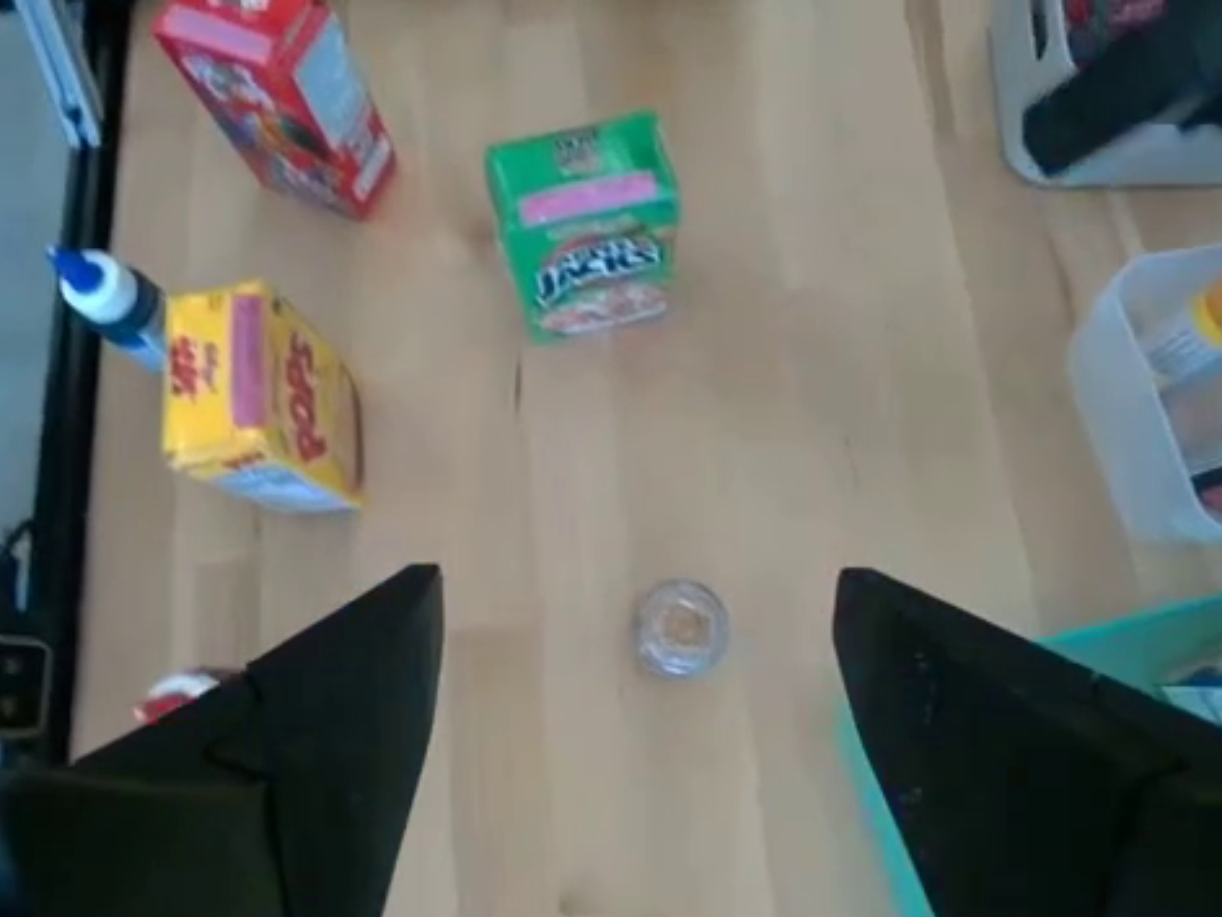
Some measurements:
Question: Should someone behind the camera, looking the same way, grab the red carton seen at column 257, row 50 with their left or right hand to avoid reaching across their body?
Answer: left

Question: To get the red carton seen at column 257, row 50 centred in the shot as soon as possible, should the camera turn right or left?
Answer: left

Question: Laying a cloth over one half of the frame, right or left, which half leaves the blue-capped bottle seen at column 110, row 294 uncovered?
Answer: right

